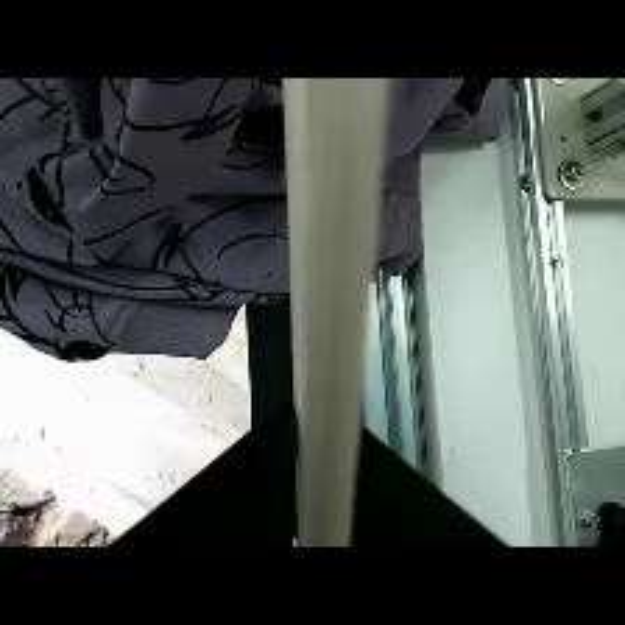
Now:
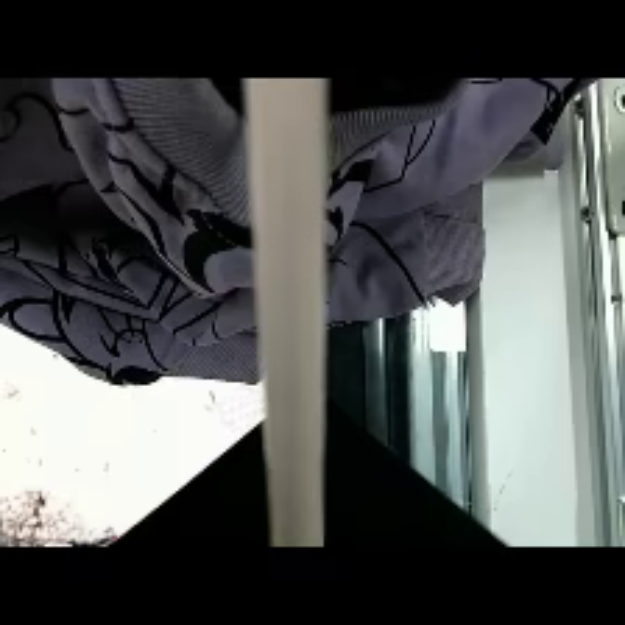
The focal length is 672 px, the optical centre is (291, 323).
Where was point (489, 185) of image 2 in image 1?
[427, 158]
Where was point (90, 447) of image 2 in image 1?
[44, 421]
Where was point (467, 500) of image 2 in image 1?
[420, 463]
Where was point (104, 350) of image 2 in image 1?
[51, 326]
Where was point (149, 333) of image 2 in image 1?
[95, 308]
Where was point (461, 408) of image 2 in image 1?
[410, 374]
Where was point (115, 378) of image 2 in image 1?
[65, 352]
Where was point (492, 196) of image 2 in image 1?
[430, 169]
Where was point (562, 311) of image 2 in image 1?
[505, 277]
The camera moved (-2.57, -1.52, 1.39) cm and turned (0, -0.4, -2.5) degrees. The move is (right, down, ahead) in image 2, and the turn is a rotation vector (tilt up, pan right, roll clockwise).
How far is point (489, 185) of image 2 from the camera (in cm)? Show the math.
Same point in image 1: (427, 158)
Lens distortion: small
With the camera's turn undone = (427, 158) rotated by (0, 0.4, 2.5) degrees = (439, 164)
Disparity in x = 439 - 489 = -50 px
Pixels from centre = 439 - 291 = 148 px
Depth = (focal length × move right - pixels from centre × move ahead) / disparity = (672 × (-2.57) - 148 × 1.39) / (-50) = (-1727.04 - 205.72) / (-50) = -1932.76 / (-50) = 38.7 cm
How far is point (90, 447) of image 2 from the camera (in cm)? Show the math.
Same point in image 1: (44, 421)
Lens distortion: small
With the camera's turn undone = (44, 421) rotated by (0, 0.4, 2.5) degrees = (45, 410)
Disparity in x = 45 - 90 = -45 px
Pixels from centre = 45 - 291 = -246 px
Depth = (focal length × move right - pixels from centre × move ahead) / disparity = (672 × (-2.57) - (-246) × 1.39) / (-45) = (-1727.04 - (-341.94)) / (-45) = -1385.1 / (-45) = 30.8 cm
